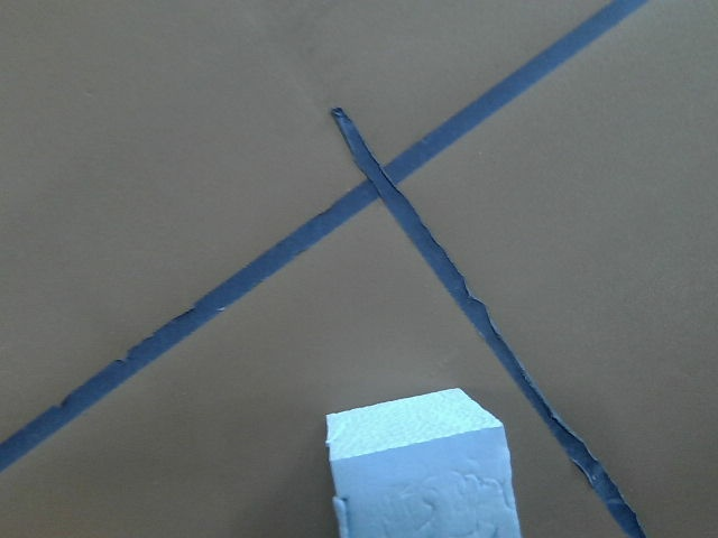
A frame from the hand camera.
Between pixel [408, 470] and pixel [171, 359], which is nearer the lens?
pixel [408, 470]

